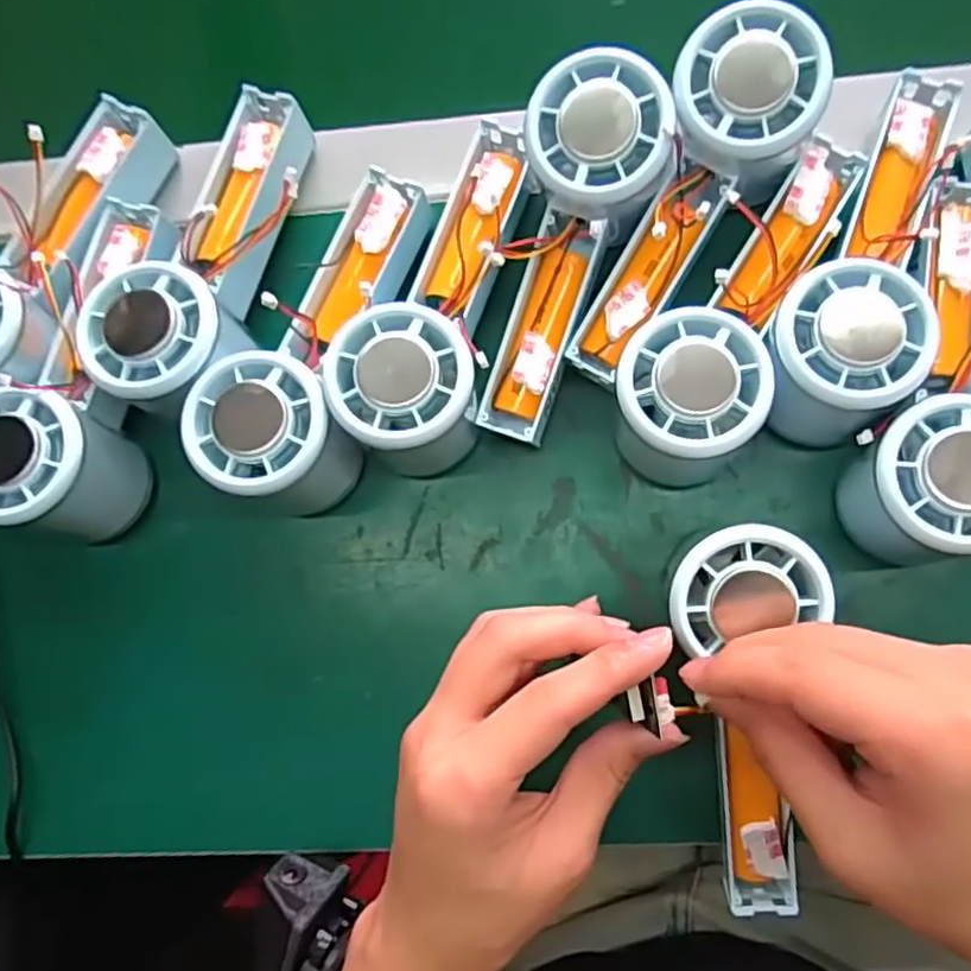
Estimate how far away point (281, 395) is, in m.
0.29
